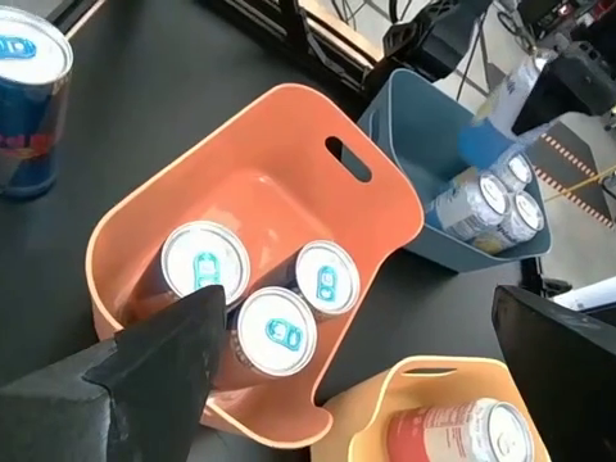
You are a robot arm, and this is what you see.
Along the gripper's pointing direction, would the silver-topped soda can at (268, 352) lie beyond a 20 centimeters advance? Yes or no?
no
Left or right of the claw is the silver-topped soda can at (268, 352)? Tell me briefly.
It's left for the silver-topped soda can at (268, 352).
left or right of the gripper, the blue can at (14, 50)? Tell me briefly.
Left.
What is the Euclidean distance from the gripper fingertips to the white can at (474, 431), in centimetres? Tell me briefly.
Estimated at 28.4 centimeters.
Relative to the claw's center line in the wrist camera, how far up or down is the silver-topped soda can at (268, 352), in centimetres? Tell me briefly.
Nudge it 8.9 centimeters down.
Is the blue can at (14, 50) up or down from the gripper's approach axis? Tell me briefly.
You'd move up.
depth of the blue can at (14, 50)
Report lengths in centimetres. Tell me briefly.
The blue can at (14, 50) sits about 23.0 centimeters away.
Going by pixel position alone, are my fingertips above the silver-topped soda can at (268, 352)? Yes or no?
Yes.
